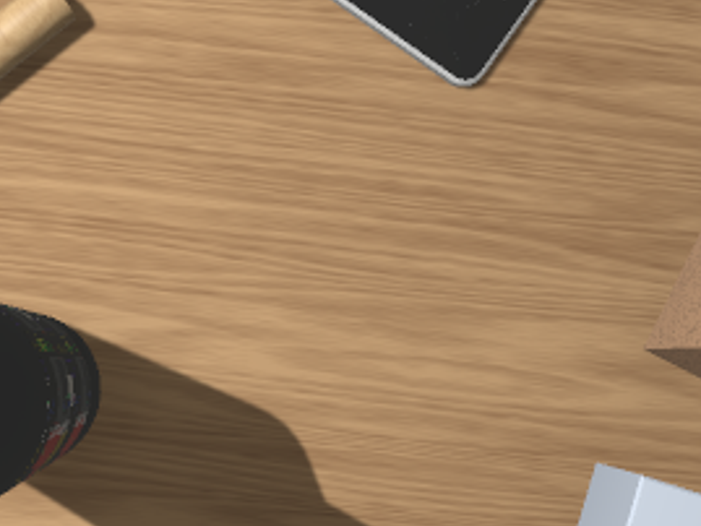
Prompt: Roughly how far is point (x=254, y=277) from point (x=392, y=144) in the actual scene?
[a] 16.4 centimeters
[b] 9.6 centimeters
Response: b

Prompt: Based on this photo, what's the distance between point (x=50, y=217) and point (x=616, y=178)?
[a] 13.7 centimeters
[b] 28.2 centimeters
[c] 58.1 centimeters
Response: b

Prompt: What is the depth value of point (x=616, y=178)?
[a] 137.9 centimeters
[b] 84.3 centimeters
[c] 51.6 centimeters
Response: c

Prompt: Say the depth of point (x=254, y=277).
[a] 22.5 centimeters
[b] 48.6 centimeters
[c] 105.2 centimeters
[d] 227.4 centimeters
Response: b

